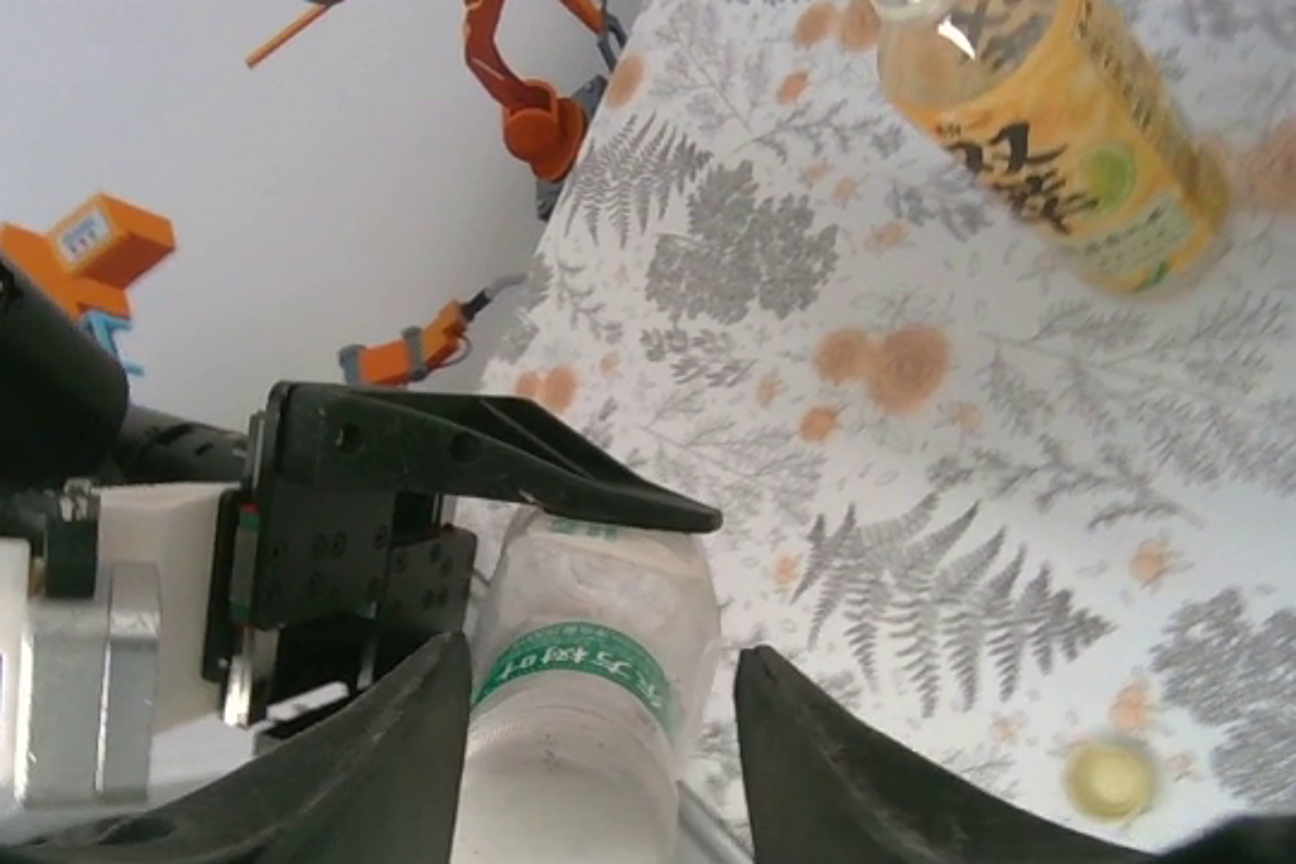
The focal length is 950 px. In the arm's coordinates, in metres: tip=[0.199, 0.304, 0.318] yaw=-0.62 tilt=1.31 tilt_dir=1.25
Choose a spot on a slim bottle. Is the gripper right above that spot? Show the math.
Slim bottle: at (1014, 63)
Going straight down, the gripper lands at: (1212, 760)
Offset right in the image ≈ 0.029 m (measured in the arm's xy plane; from this camera angle, the point appears left of the landing spot)
Offset up in the image ≈ 0.187 m
Image right, in the arm's axes = (cos(yaw), sin(yaw)) = (cos(-0.62), sin(-0.62)) = (0.814, -0.581)
Image up, in the arm's axes = (-sin(yaw), cos(yaw)) = (0.581, 0.814)
Move = offset right · image right + offset up · image up = 0.029 · (0.814, -0.581) + 0.187 · (0.581, 0.814) = (0.132, 0.135) m
New position = tip + move = (0.199, 0.304) + (0.132, 0.135) = (0.331, 0.439) m
Distance to move = √(0.132² + 0.135²) = 0.189 m
Lined up (within 0.02 m)? 0.189 ≥ 0.02, so no
